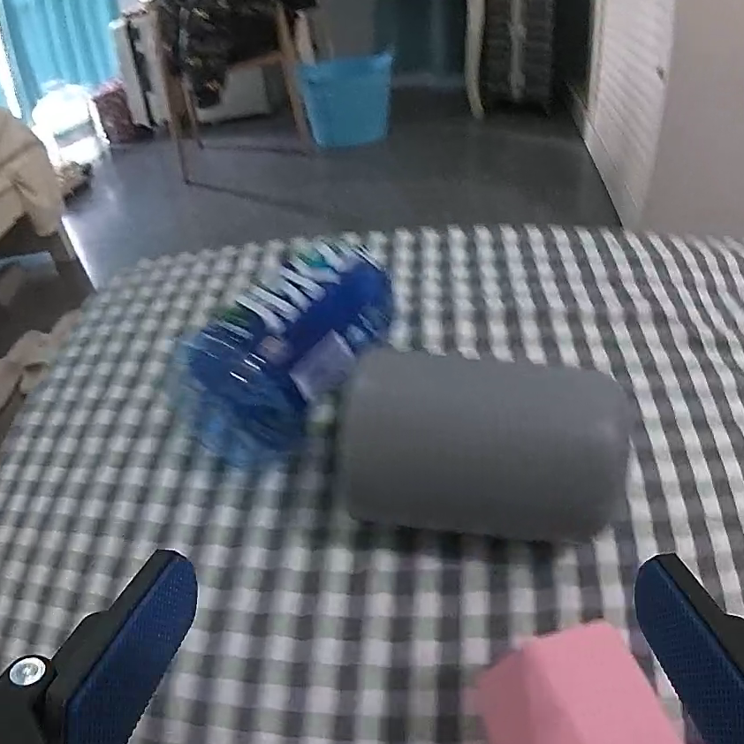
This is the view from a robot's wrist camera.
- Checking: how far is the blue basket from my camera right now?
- About 1643 millimetres.
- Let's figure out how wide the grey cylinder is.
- About 65 millimetres.
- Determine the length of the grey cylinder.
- About 103 millimetres.
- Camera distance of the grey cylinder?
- About 185 millimetres.
